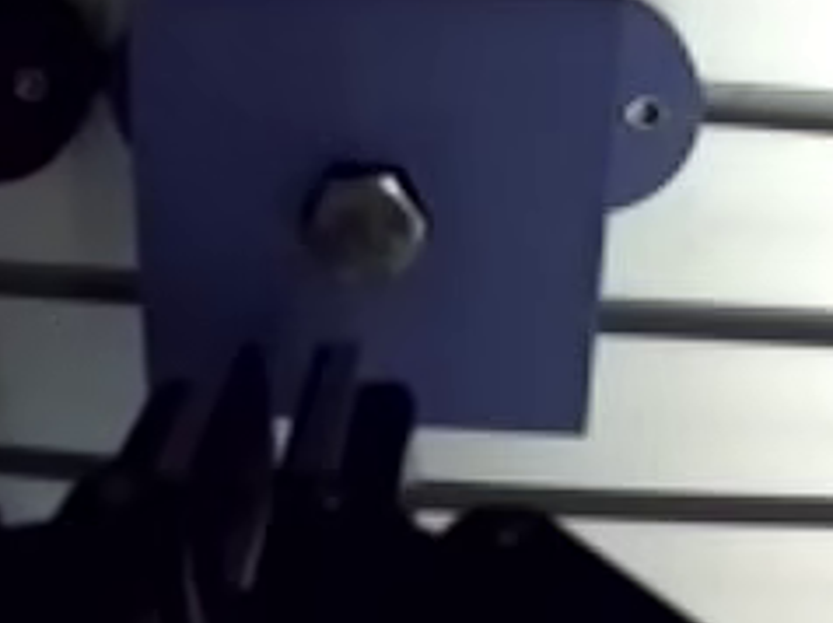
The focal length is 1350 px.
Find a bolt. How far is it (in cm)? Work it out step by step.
Position in the image: (362, 225)
Edge pixels: (302, 225), (428, 225)
Size in pixels = 428 − 302 = 126 px
Physical size ≈ 1.9 cm
Distance = focal length × physical size ÷ size in pixels = 1350 × 1.9 ÷ 126 = 20.4 cm
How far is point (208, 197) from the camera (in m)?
0.205
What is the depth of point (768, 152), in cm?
27.6
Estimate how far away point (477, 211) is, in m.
0.207
